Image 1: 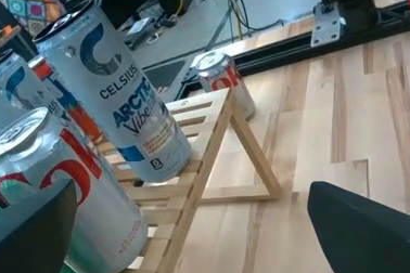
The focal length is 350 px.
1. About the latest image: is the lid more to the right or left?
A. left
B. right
A
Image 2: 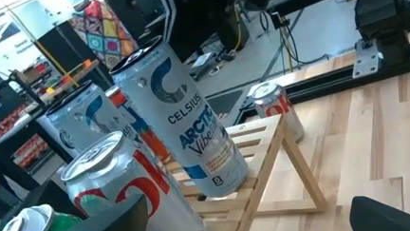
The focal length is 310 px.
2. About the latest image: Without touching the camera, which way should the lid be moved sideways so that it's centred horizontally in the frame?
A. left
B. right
B
